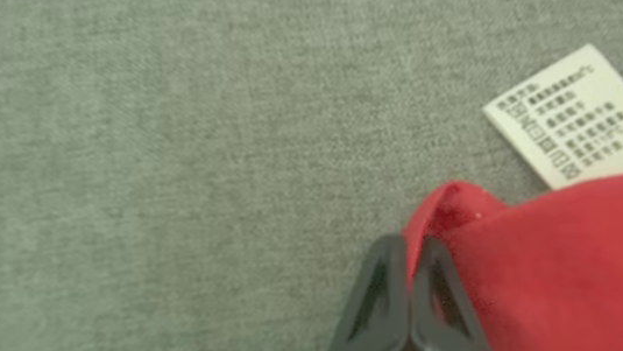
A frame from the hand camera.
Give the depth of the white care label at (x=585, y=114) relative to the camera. 10.3 cm.
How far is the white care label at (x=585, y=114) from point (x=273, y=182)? 6.0 cm.
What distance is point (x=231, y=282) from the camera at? 9.3 cm.
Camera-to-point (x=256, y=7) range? 11.8 cm.
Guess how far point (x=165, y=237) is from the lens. 9.8 cm.
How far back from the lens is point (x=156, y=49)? 11.5 cm.
